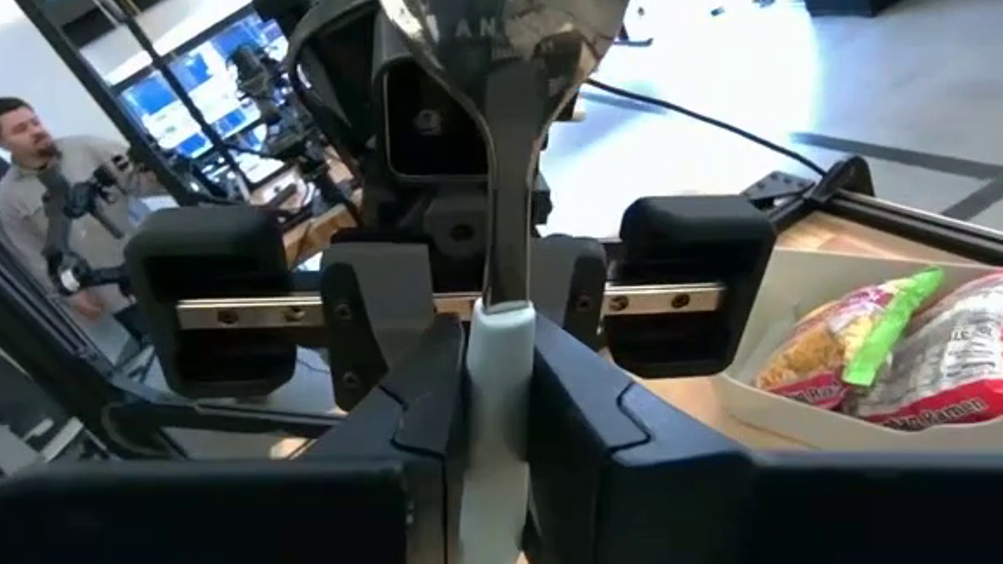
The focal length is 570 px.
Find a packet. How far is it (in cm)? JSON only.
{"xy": [832, 356], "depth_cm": 37.3}
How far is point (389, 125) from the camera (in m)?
0.176
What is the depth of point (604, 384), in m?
0.075
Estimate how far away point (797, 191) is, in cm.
63.8
